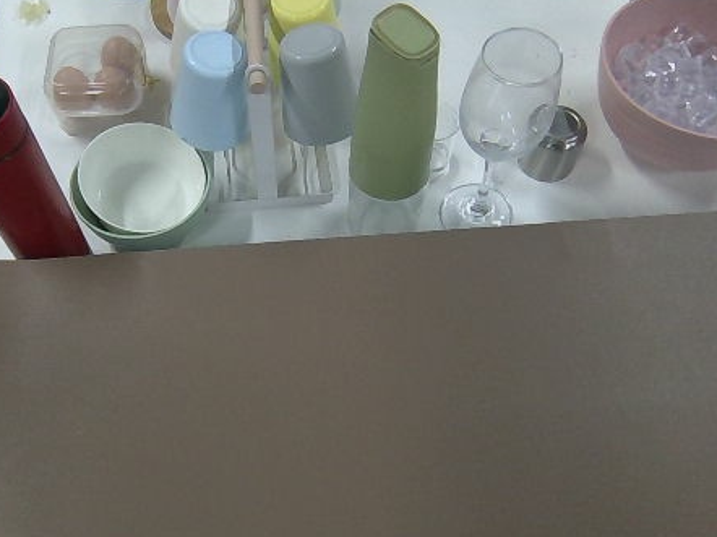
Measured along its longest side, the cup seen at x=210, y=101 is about 102 millimetres.
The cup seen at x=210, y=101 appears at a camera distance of 648 millimetres.
